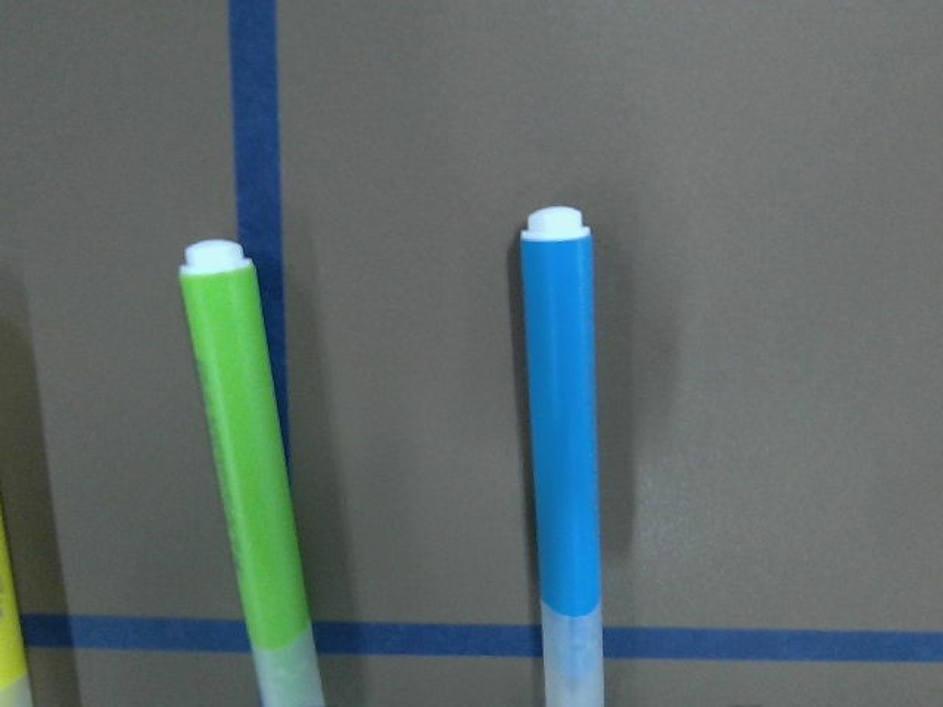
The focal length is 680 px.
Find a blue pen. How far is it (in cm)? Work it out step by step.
Position in the image: (554, 239)
Edges: (534, 458), (595, 455)
Span in the image = √((595 − 534)² + (458 − 455)²) = 61 px
Actual span ≈ 1.4 cm
Depth = focal length × actual span ÷ span in the image = 680 × 1.4 ÷ 61 = 15.6 cm
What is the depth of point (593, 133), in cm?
15.4
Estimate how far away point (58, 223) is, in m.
0.155
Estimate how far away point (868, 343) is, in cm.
16.8
